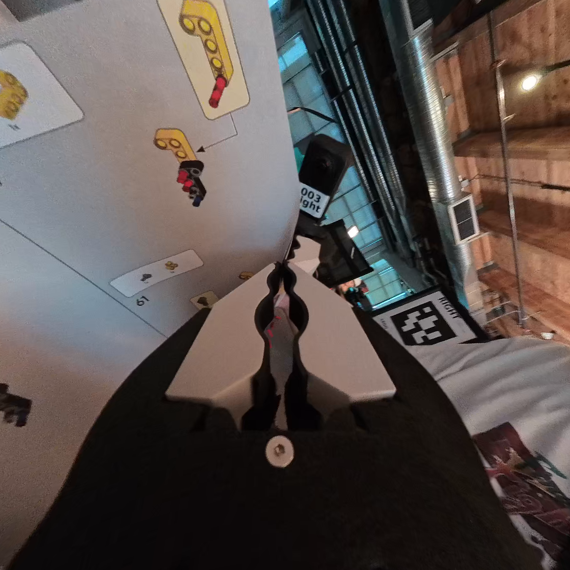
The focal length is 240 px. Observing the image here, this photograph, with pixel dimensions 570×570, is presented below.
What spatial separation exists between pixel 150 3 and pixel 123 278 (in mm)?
127

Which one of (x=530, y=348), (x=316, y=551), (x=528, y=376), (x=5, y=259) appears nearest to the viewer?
(x=316, y=551)

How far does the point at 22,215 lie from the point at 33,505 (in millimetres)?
128

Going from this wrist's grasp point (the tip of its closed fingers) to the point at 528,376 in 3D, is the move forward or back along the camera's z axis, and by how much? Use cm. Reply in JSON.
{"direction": "forward", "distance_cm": 19.0}

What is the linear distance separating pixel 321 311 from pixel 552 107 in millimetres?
4049

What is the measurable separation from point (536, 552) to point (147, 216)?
1.471 ft

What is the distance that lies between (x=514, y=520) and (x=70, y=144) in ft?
1.588

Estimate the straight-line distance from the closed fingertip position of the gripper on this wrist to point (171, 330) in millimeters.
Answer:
120

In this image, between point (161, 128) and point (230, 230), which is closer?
point (161, 128)

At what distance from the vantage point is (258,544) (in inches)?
1.52

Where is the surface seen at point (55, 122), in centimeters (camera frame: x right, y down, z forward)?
(-9.0, -6.4, 9.4)

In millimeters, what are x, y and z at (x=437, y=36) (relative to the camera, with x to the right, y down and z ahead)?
(1931, -3149, 3029)

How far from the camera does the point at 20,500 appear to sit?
99mm

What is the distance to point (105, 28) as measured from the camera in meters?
0.082

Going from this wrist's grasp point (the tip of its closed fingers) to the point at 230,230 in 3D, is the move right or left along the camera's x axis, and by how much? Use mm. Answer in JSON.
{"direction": "left", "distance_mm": 32}

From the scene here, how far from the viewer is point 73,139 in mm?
98

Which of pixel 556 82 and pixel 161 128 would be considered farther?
pixel 556 82

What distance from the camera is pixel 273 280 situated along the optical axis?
0.119m

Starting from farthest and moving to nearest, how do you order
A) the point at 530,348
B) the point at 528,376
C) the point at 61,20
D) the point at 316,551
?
the point at 530,348, the point at 528,376, the point at 61,20, the point at 316,551

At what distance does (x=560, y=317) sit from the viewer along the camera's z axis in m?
3.365

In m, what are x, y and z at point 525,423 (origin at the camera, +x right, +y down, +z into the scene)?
(0.302, 0.173, 0.300)

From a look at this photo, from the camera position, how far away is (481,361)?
38.5cm

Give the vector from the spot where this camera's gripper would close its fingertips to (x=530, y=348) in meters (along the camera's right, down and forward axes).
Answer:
(0.384, 0.115, 0.222)

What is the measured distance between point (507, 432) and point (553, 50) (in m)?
3.749

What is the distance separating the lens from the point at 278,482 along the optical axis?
45 millimetres

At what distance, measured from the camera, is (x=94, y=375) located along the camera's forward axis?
0.477ft

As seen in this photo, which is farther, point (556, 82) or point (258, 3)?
point (556, 82)
